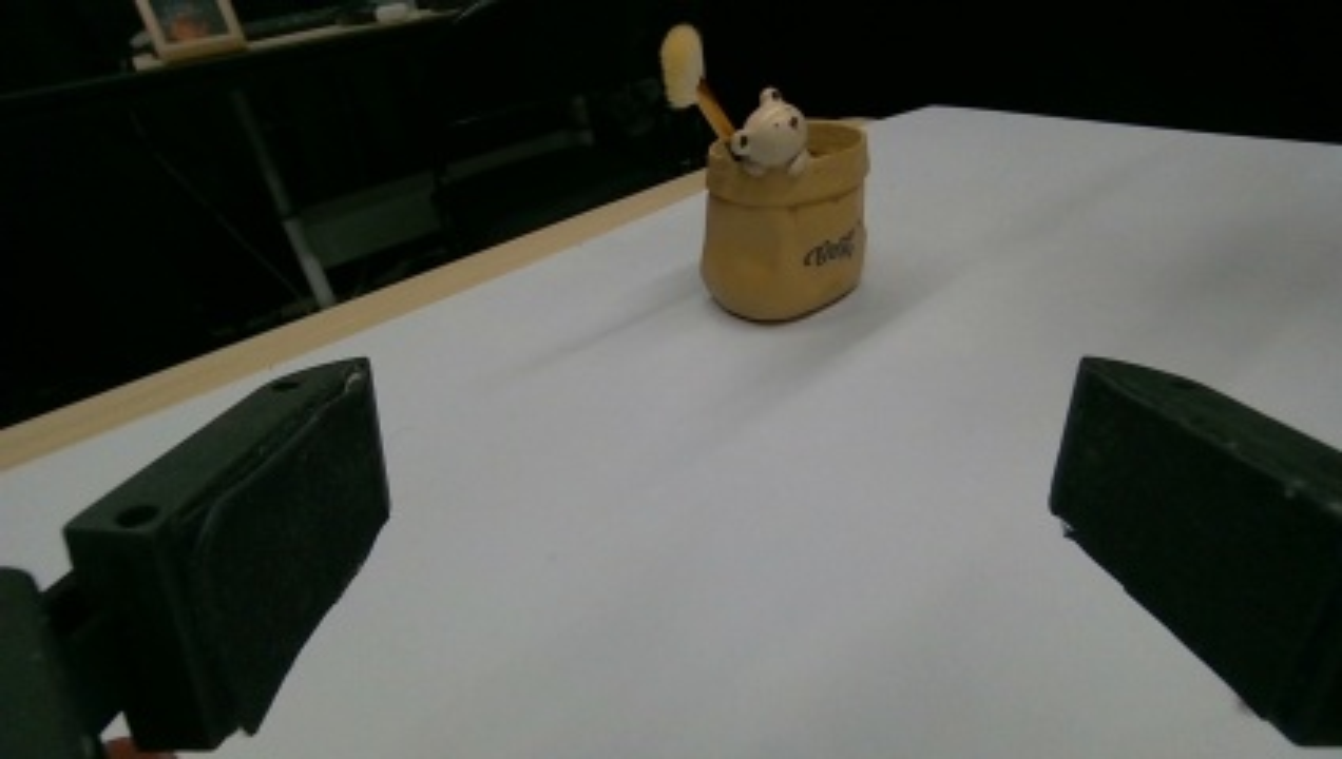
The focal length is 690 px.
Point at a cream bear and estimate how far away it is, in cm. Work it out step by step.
Position in the image: (767, 147)
Opposite edges: (753, 175), (796, 109)
Size in the image = √((796 − 753)² + (175 − 109)²) = 79 px
Physical size ≈ 3.2 cm
Distance = focal length × physical size ÷ size in the image = 690 × 3.2 ÷ 79 = 27.9 cm
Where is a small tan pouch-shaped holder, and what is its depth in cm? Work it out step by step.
Position in the image: (786, 229)
Opposite edges: (707, 221), (862, 221)
Size in the image = 862 − 707 = 155 px
Physical size ≈ 7.4 cm
Distance = focal length × physical size ÷ size in the image = 690 × 7.4 ÷ 155 = 32.9 cm
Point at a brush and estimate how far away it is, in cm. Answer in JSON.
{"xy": [682, 45], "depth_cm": 25.4}
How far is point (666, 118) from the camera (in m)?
1.745
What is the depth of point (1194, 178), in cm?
42.9
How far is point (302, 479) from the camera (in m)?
0.072
